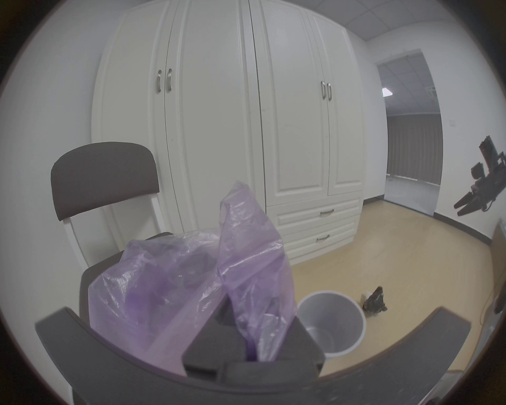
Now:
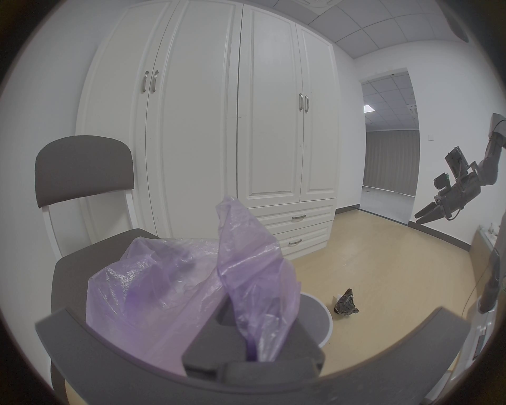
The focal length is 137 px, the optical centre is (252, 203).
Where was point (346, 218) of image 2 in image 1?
[371, 211]
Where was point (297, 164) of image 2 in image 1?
[324, 156]
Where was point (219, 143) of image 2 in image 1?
[244, 139]
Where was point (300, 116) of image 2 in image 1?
[324, 105]
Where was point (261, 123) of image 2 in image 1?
[286, 115]
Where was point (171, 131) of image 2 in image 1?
[192, 131]
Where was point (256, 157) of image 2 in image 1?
[283, 151]
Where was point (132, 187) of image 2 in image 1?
[157, 190]
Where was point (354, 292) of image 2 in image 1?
[384, 290]
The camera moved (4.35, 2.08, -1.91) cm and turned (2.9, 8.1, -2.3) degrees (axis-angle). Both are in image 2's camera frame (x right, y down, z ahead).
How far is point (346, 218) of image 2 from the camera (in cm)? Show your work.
In image 1: (371, 211)
Lens distortion: too large to triangulate
Depth by eye ~ 172.6 cm
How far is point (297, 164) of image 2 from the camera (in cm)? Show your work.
In image 1: (324, 156)
Lens distortion: too large to triangulate
Depth by eye ~ 75.0 cm
